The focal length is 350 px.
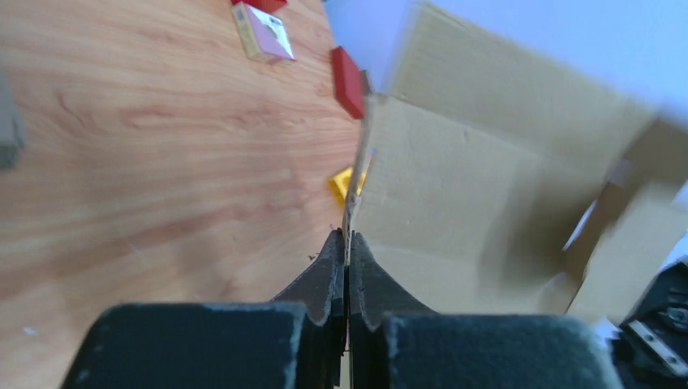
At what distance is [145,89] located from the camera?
0.290m

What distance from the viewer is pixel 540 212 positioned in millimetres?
211

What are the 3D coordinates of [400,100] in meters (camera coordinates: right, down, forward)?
(0.026, -0.050, 0.180)

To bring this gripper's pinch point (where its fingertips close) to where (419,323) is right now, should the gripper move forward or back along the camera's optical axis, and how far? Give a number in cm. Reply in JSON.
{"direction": "back", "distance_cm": 11.6}

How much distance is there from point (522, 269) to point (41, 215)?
291 millimetres

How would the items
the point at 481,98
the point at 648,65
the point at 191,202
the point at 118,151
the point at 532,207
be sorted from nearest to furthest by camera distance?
the point at 481,98 < the point at 532,207 < the point at 118,151 < the point at 191,202 < the point at 648,65

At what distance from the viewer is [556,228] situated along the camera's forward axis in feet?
0.707

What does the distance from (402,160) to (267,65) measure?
36.4 centimetres

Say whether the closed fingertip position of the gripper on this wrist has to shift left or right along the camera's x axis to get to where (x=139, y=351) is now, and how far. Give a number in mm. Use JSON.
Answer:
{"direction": "left", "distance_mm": 18}

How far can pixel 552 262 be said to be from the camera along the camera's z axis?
22.1 centimetres

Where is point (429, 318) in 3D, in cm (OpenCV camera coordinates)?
(0.8, 1.2, 3.3)

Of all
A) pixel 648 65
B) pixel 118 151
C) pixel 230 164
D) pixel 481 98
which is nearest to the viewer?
pixel 481 98

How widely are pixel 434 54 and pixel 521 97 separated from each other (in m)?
0.055

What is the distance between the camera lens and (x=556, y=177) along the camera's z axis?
20.8 centimetres

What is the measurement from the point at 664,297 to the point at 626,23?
0.554 m

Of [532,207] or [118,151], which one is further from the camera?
[118,151]

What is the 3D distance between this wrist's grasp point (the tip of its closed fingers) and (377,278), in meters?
0.056

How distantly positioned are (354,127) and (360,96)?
0.069 meters

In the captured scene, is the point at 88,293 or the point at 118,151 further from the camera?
the point at 118,151

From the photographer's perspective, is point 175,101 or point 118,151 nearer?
point 118,151

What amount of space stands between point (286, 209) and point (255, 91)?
15.4cm

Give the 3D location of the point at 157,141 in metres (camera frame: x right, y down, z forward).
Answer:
(-0.159, -0.047, 0.288)

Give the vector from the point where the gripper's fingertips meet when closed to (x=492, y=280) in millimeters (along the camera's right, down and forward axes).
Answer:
(90, 34, 67)

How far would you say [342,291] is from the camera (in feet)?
0.287

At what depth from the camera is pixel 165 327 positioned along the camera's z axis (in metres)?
0.033

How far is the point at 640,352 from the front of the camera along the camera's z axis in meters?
0.303

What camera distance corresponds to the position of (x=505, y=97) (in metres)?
0.188
